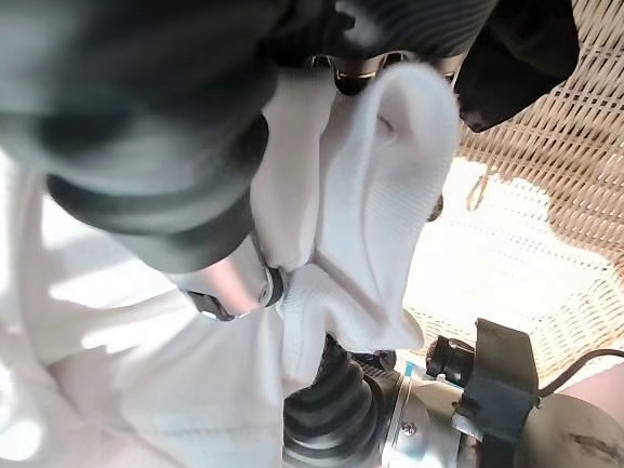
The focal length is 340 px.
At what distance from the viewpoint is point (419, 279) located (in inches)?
17.19

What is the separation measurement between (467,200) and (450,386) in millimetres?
203

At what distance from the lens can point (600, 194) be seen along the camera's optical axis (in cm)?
28.5

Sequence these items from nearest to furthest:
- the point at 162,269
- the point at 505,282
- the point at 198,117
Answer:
the point at 198,117 → the point at 162,269 → the point at 505,282

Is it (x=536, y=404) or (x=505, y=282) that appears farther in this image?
(x=505, y=282)

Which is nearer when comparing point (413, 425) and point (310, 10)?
point (310, 10)

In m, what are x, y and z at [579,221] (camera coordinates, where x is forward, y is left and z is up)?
(0.306, -0.234, 0.011)

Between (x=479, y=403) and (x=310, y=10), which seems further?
(x=479, y=403)

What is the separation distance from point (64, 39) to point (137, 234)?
0.04 metres

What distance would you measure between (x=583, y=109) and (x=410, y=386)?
23.1cm

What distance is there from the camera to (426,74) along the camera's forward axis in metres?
0.09

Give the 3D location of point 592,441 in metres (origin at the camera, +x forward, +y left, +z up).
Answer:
(0.162, -0.135, -0.100)

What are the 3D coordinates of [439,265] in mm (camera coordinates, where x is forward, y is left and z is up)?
(406, -151, -38)

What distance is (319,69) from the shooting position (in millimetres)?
90

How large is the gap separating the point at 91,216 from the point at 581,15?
29.4cm

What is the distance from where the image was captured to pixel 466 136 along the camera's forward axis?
294 millimetres

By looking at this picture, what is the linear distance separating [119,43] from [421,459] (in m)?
0.21

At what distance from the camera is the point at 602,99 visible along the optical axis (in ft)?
0.81

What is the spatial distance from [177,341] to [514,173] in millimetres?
300

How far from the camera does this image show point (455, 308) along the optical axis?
17.57 inches

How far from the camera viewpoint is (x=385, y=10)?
73 mm

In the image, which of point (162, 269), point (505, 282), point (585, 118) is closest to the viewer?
point (162, 269)

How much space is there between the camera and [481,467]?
15.9cm
